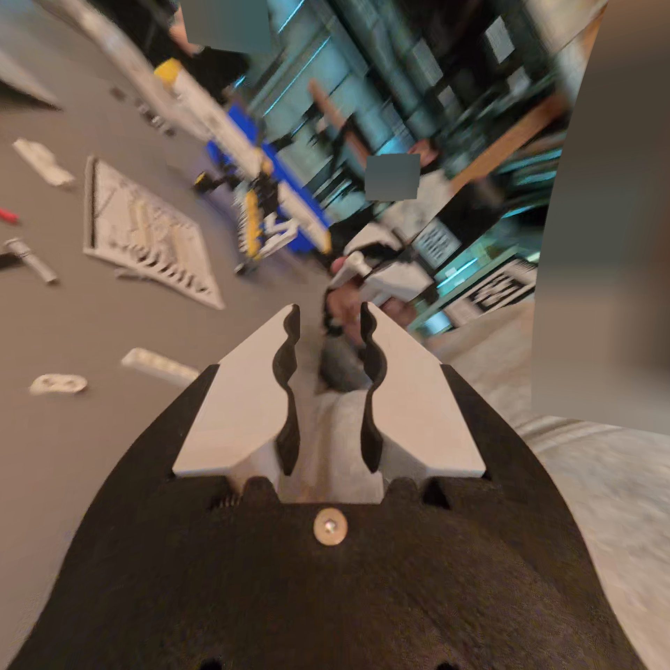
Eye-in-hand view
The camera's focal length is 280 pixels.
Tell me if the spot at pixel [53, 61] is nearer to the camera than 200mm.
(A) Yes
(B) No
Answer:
(B) No
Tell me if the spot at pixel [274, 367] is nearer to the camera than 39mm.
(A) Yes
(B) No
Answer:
(B) No
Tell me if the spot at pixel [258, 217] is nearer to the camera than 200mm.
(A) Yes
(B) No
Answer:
(B) No
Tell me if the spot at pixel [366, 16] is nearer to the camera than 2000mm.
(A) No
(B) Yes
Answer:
(A) No
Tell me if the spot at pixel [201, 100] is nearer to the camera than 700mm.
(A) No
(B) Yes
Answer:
(B) Yes
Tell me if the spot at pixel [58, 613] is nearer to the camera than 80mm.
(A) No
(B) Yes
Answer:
(B) Yes
